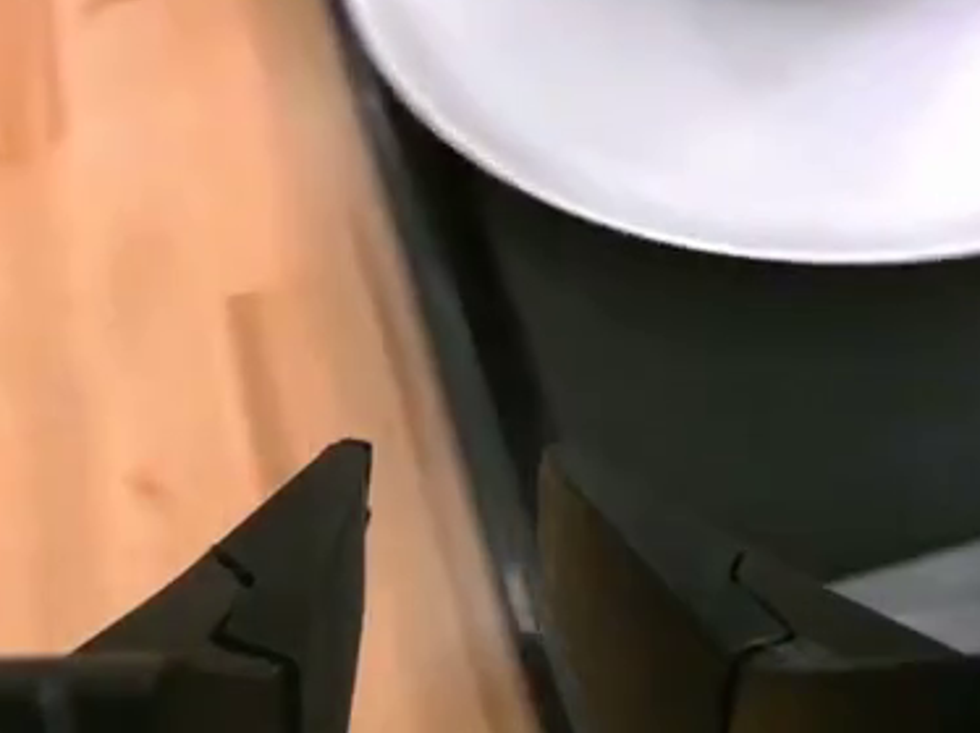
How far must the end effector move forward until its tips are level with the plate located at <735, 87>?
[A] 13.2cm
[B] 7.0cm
A
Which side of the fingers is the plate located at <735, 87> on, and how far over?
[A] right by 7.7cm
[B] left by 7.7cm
A
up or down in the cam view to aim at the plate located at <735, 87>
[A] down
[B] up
B
